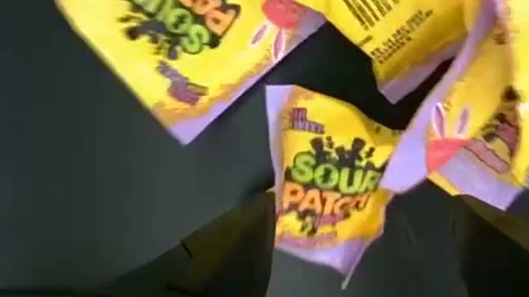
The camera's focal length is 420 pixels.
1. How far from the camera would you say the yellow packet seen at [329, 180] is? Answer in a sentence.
From where the picture was taken, the yellow packet seen at [329, 180] is about 152 mm away.
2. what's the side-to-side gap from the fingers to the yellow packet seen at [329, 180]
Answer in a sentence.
The left-right offset of the yellow packet seen at [329, 180] with respect to the end effector is 9 mm left.
